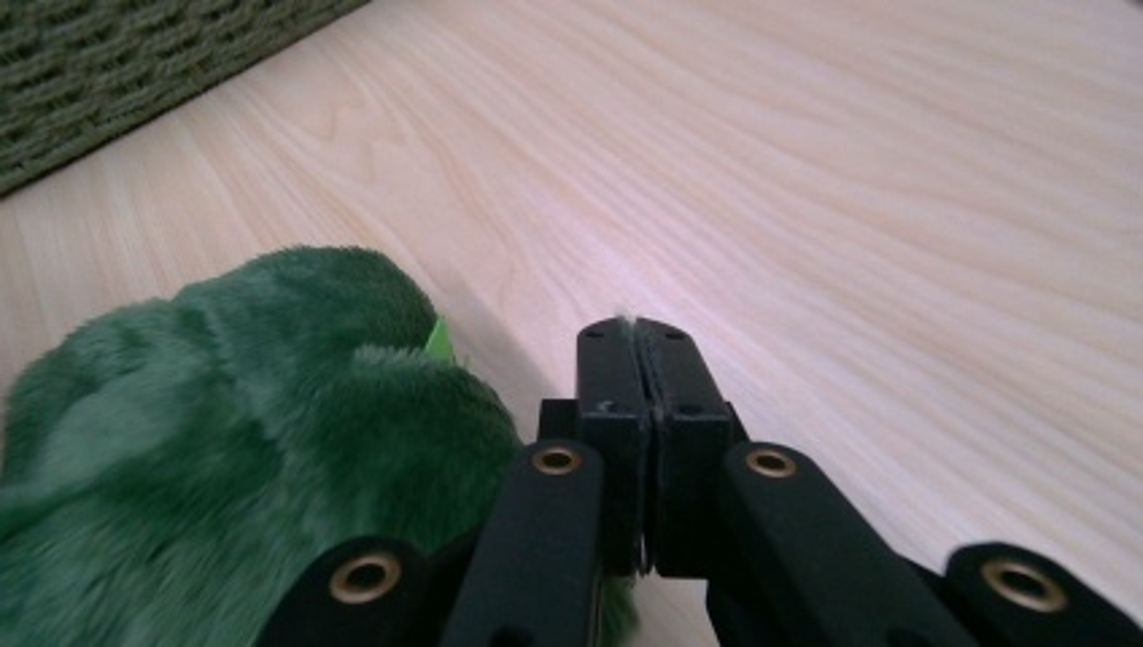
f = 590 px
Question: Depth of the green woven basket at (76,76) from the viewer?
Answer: 26.2 centimetres

